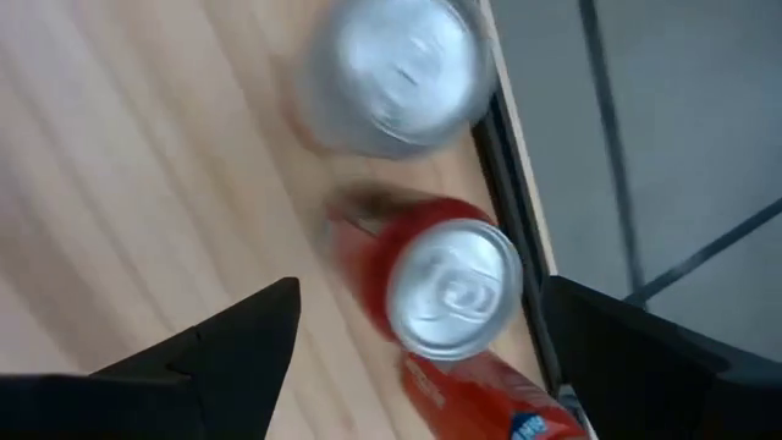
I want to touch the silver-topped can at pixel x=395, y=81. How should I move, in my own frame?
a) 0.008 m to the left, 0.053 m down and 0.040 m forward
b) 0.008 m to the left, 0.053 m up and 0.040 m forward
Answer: b)
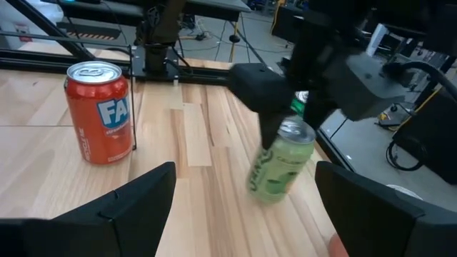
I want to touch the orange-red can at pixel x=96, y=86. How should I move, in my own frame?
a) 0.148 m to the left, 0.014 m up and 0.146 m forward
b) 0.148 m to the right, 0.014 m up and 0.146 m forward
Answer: a)
